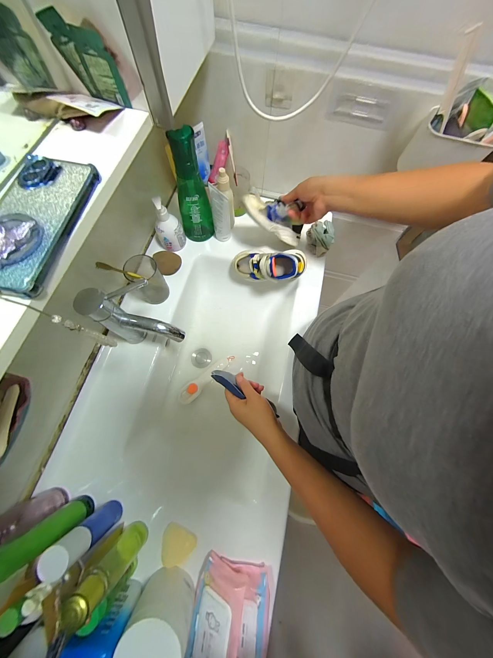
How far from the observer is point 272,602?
0.362 metres

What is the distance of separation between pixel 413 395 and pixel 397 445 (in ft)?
0.115

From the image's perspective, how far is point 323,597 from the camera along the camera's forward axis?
557 millimetres

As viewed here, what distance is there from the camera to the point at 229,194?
52.6cm

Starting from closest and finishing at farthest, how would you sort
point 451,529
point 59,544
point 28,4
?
point 451,529
point 28,4
point 59,544

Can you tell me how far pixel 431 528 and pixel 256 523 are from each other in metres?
0.399

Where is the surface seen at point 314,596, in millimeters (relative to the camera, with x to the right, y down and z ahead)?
(171, 672, 551)

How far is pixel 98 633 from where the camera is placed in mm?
297

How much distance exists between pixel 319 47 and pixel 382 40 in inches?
3.90

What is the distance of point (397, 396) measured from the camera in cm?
15.6

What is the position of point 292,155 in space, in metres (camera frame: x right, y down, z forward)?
(0.109, -0.415, 0.522)

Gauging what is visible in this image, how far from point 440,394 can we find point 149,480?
50.2cm

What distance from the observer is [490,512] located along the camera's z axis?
0.116 metres

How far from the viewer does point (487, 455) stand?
119mm

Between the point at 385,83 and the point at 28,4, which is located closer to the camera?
the point at 28,4

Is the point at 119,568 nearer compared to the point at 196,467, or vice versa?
the point at 119,568

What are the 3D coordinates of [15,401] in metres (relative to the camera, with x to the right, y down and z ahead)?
(-0.290, 0.091, 0.275)

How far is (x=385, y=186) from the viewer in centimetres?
35.8

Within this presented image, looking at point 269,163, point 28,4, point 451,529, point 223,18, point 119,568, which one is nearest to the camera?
point 451,529

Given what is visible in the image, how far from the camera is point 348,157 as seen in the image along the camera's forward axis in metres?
0.513

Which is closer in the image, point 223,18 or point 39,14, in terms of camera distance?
point 39,14

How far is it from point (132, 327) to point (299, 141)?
548mm

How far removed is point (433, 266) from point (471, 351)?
6.9cm
